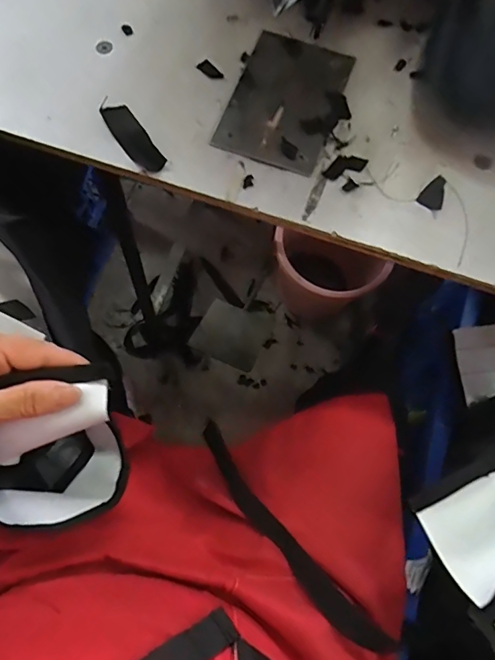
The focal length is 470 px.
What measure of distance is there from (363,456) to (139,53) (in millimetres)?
453

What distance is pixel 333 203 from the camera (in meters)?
0.394

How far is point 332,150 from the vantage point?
411mm

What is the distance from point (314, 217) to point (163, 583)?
0.323 meters

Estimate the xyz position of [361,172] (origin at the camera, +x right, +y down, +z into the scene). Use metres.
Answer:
(0.097, -0.135, 0.403)

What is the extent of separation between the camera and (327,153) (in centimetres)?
40.9

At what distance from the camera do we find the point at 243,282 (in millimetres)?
1132

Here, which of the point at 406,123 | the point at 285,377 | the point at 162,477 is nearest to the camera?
the point at 406,123

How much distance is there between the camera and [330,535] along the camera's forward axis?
0.436m

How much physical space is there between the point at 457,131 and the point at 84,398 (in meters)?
0.382

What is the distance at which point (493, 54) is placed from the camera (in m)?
0.412

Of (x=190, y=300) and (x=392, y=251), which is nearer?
(x=392, y=251)

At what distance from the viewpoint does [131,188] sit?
1.162 meters

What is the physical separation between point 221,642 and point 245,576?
8.0cm

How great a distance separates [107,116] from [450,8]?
325 millimetres

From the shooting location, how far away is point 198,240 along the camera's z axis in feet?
3.552

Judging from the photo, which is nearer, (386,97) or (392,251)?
(392,251)

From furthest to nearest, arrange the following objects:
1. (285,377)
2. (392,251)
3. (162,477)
(285,377) → (162,477) → (392,251)

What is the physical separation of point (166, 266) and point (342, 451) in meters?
0.615

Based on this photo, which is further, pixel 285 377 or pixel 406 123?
pixel 285 377

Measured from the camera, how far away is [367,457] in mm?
490

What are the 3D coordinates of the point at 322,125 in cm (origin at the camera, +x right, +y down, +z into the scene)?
(6.6, -18.1, 41.4)

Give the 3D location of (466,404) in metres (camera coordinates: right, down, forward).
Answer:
(0.272, 0.093, 0.584)
